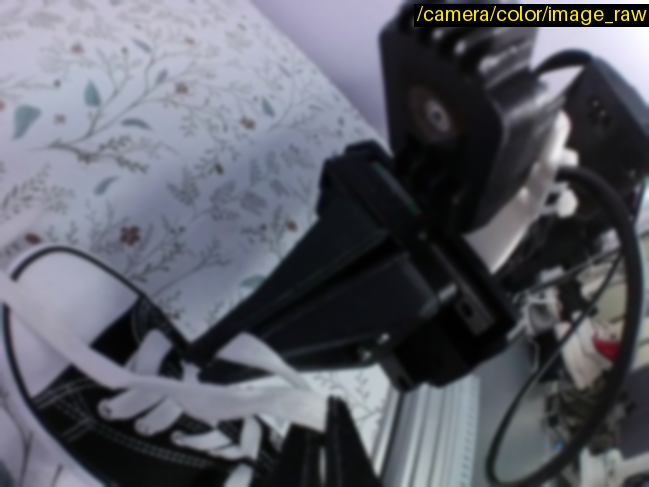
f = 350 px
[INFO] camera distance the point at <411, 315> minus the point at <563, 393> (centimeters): -54
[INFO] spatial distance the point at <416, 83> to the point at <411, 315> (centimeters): 7
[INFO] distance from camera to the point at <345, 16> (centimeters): 49
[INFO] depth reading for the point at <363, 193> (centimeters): 12
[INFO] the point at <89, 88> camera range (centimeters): 21
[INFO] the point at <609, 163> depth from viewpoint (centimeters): 10
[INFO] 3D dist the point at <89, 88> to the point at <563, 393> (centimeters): 100
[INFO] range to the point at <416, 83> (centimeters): 6
